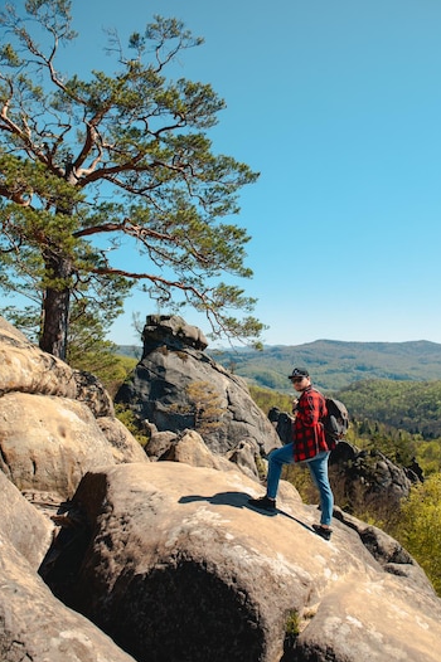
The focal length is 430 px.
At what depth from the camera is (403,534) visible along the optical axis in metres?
34.8

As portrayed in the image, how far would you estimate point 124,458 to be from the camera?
11.4 m

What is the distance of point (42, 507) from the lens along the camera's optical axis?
7414mm

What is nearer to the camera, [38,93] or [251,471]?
[38,93]

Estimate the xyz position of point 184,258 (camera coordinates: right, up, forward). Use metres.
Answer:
(-1.25, 2.55, 14.94)

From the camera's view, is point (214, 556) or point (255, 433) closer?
point (214, 556)

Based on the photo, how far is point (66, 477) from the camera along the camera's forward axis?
27.2 feet

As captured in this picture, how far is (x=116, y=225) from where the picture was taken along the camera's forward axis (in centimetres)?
1455

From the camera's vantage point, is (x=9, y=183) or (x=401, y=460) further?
(x=401, y=460)

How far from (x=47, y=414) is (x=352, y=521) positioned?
13553 mm

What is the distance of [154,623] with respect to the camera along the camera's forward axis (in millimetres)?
4881

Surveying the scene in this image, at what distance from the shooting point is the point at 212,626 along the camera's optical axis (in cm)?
475

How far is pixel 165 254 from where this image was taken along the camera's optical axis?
49.8ft

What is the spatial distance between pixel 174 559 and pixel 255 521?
1310mm

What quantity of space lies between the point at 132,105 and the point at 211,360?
96.7ft

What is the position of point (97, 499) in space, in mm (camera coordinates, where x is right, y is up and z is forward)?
(-1957, -2673, 7004)

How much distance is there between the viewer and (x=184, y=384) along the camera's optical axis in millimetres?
37898

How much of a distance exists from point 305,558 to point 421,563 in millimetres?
28141

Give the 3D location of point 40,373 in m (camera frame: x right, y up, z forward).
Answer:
(-4.04, -0.94, 9.78)

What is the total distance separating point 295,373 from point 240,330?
835cm

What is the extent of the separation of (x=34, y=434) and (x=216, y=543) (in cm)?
463

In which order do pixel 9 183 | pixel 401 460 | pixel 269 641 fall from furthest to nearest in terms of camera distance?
pixel 401 460 → pixel 9 183 → pixel 269 641

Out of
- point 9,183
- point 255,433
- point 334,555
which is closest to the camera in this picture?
point 334,555
